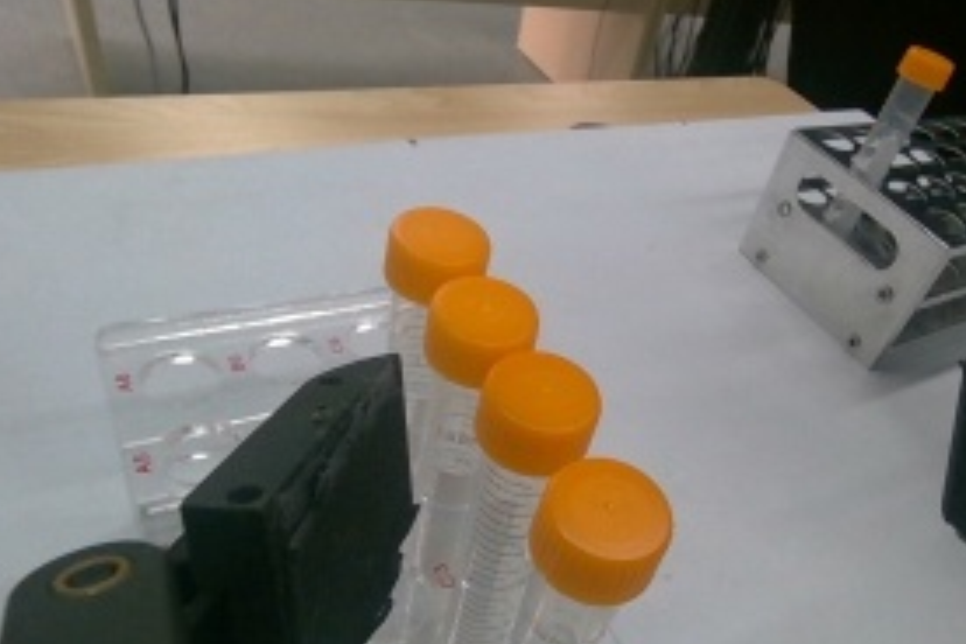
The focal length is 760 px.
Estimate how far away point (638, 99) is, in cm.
58.3
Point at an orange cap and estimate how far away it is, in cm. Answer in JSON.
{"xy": [435, 243], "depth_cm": 15.3}
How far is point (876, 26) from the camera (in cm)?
128.2
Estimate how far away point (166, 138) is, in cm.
39.8
